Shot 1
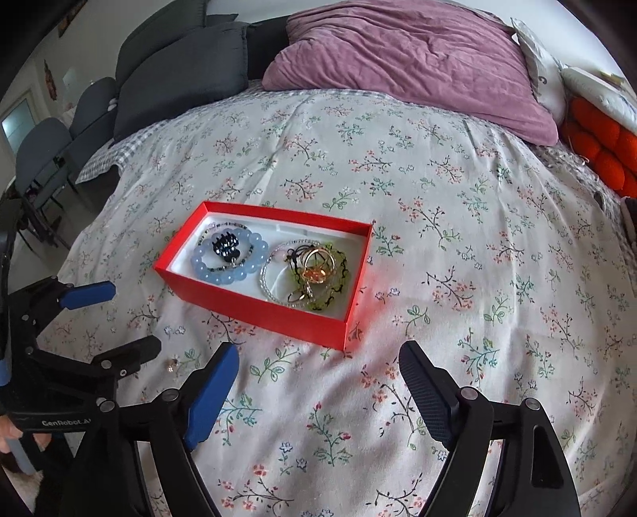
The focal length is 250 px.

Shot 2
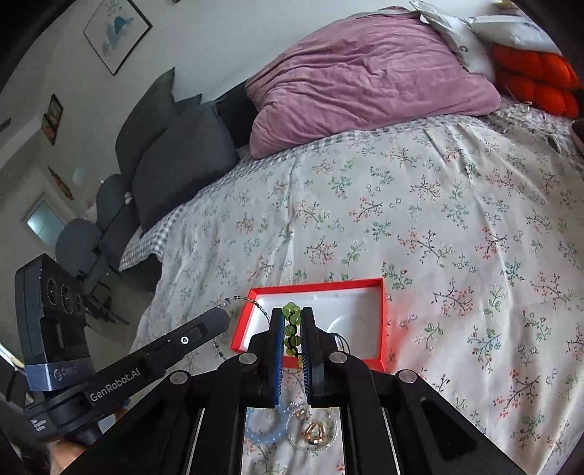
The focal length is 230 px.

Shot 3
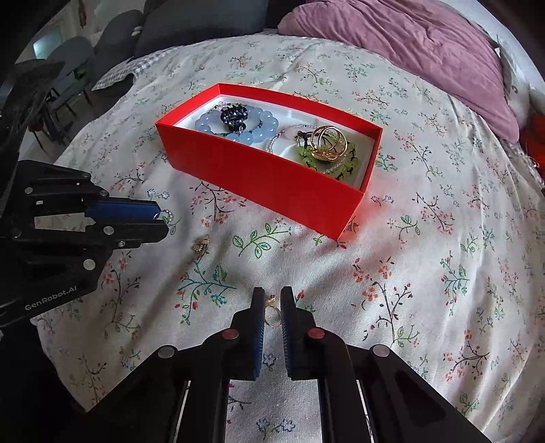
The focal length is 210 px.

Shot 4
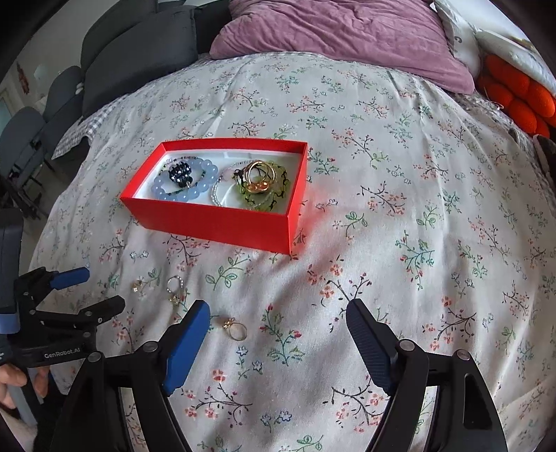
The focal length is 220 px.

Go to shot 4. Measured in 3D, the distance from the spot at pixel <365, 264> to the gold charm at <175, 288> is 0.176 metres.
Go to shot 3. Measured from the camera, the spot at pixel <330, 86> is 0.260 metres away.
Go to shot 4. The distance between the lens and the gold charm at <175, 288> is 0.184 metres.
